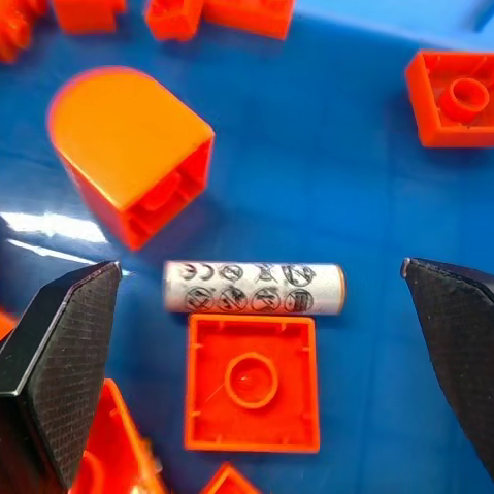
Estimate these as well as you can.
<question>What's the overall length of the battery at column 196, row 287 (m)?</question>
<answer>It comes to about 0.052 m.</answer>
<question>From this photo, how wide is the battery at column 196, row 287 (m)?</question>
<answer>The battery at column 196, row 287: about 0.014 m.</answer>
<question>Depth to the battery at column 196, row 287, please. [m]</question>
<answer>It's roughly 0.115 m from the lens.</answer>
